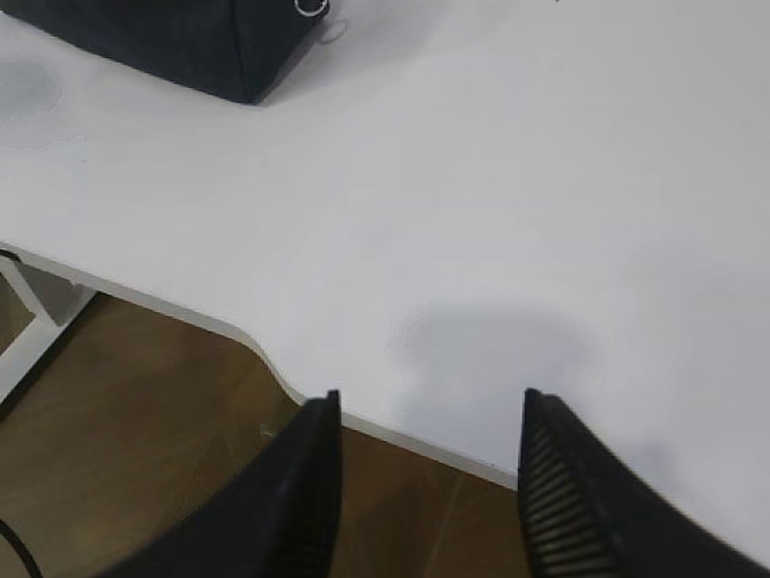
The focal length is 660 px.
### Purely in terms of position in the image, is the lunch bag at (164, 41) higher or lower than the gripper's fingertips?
Higher

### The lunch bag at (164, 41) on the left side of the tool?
Yes

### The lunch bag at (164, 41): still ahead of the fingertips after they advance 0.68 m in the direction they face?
No

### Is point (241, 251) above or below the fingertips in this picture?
Above

